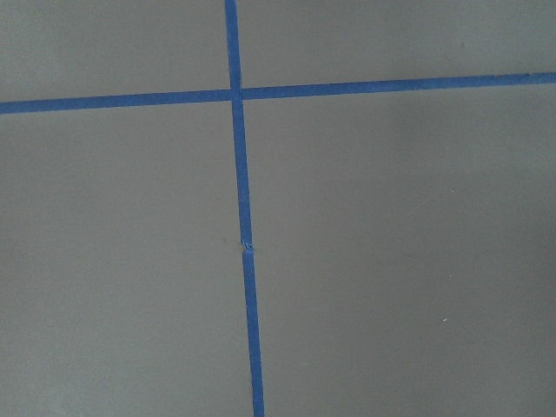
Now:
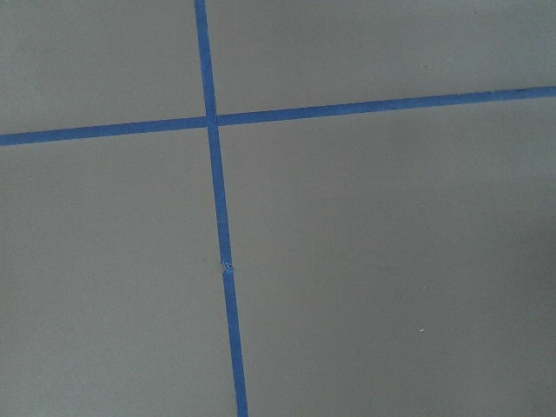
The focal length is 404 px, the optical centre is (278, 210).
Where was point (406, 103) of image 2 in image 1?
[440, 83]
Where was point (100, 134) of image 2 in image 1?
[120, 104]
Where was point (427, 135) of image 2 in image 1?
[461, 118]
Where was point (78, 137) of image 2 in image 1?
[97, 107]
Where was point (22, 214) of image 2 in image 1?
[37, 185]
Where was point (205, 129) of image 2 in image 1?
[229, 102]
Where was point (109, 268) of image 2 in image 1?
[125, 244]
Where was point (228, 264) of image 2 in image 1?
[249, 245]
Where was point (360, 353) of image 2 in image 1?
[381, 341]
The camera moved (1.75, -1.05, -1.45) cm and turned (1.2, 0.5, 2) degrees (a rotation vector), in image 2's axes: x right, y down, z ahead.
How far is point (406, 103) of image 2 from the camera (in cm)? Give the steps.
Match in image 1: (440, 83)
Lens distortion: small
Without the rotation = (440, 83) rotated by (-1.2, -0.5, -2) degrees = (431, 87)
Parallax in x = 431 − 406 = 25 px
Pixels from centre = 431 − 278 = 153 px
Depth = (focal length × move right − pixels from centre × move ahead) ÷ parallax = (404 × 1.75 − 153 × (-1.45)) ÷ 25 = (707 − (-221.85)) ÷ 25 = 928.85 ÷ 25 = 37.2 cm
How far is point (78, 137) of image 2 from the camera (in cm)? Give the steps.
Match in image 1: (97, 107)
Lens distortion: small
Without the rotation = (97, 107) rotated by (-1.2, -0.5, -2) degrees = (90, 122)
Parallax in y = 122 − 137 = -15 px
Pixels from centre = 122 − 210 = -88 px
Depth = (focal length × move down − pixels from centre × move ahead) ÷ parallax = (404 × (-1.05) − (-88) × (-1.45)) ÷ (-15) = (-424.2 − 127.6) ÷ (-15) = -551.8 ÷ (-15) = 36.8 cm
